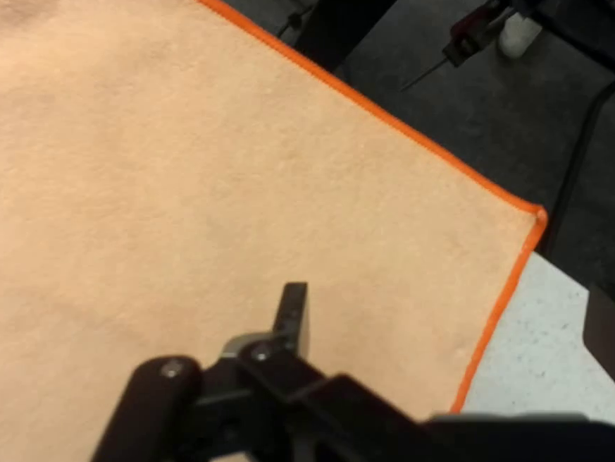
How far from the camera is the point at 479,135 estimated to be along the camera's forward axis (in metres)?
1.137

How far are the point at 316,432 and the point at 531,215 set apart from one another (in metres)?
0.220

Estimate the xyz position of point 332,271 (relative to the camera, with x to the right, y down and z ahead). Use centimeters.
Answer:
(1.2, 1.9, 24.3)

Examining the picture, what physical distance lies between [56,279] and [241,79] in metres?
0.116

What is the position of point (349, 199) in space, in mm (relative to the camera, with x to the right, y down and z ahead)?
(20, -15, 247)

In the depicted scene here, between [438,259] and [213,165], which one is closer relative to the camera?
[213,165]

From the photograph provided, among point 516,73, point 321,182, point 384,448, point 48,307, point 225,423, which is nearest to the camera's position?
point 384,448

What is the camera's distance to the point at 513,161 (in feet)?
3.797

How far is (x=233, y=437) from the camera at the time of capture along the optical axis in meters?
0.116

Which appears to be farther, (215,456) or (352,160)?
(352,160)

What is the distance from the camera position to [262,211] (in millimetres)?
237

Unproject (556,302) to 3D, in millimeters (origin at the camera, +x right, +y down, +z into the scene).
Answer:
(135, 39, 271)

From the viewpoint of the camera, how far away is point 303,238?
0.241 meters

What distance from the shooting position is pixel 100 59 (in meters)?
0.226

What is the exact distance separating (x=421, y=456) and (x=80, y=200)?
18.8cm

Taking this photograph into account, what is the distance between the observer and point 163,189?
0.228 m

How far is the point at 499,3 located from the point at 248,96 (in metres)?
0.270

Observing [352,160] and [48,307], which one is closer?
[48,307]

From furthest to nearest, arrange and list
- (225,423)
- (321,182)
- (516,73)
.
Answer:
(516,73) > (321,182) > (225,423)

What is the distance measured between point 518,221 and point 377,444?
21.7 cm

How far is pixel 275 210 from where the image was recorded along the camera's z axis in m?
0.239

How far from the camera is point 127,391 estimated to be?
0.104 meters

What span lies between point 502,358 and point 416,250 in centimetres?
7.4
